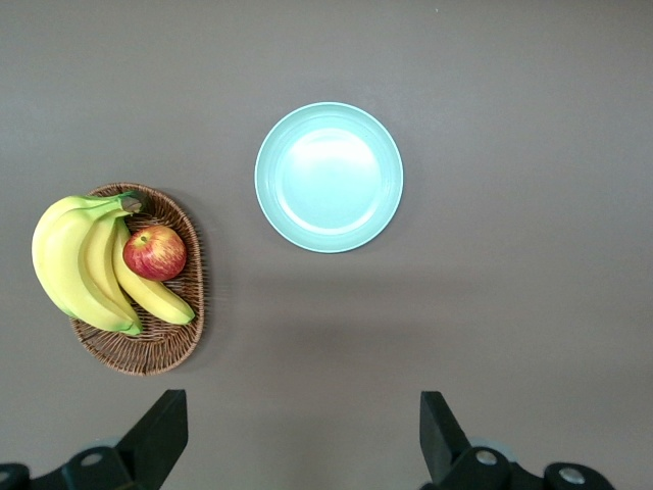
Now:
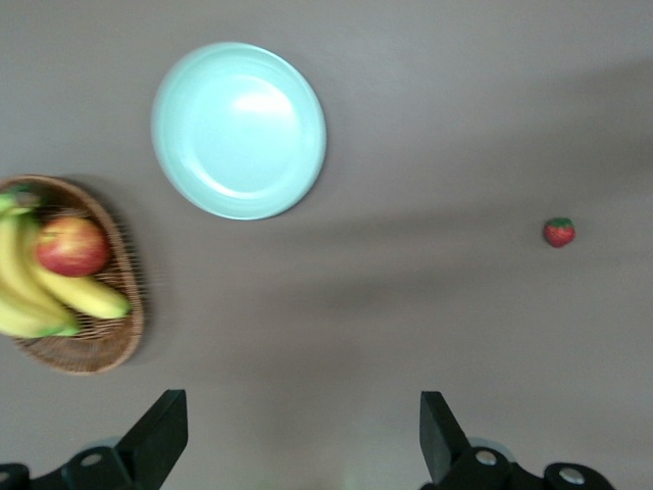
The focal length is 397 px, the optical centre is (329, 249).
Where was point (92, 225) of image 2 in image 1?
[177, 235]
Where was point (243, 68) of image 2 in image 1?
[339, 123]
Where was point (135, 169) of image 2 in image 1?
[223, 193]
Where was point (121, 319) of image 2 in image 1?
[179, 326]
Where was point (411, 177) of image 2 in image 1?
[469, 236]
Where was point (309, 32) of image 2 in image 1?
[400, 102]
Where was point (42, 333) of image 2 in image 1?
[115, 328]
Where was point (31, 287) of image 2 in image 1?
[111, 283]
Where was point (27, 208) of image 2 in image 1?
[127, 212]
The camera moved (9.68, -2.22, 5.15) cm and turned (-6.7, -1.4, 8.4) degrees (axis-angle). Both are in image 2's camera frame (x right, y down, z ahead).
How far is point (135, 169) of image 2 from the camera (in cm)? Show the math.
Match in image 1: (223, 193)
Lens distortion: small
With the camera's turn undone = (223, 193) rotated by (6.7, 1.4, -8.4) degrees = (221, 161)
Parallax in x = 221 - 135 = 86 px
Pixels from centre = 221 - 329 = -108 px
Depth = (focal length × move right - pixels from centre × move ahead) / parallax = (397 × 9.68 - (-108) × 5.15) / 86 = (3842.96 - (-556.2)) / 86 = 4399.16 / 86 = 51.2 cm
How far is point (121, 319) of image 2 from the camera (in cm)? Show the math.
Match in image 1: (179, 326)
Lens distortion: small
With the camera's turn undone = (179, 326) rotated by (6.7, 1.4, -8.4) degrees = (202, 298)
Parallax in x = 202 - 121 = 81 px
Pixels from centre = 202 - 329 = -127 px
Depth = (focal length × move right - pixels from centre × move ahead) / parallax = (397 × 9.68 - (-127) × 5.15) / 81 = (3842.96 - (-654.05)) / 81 = 4497.01 / 81 = 55.5 cm
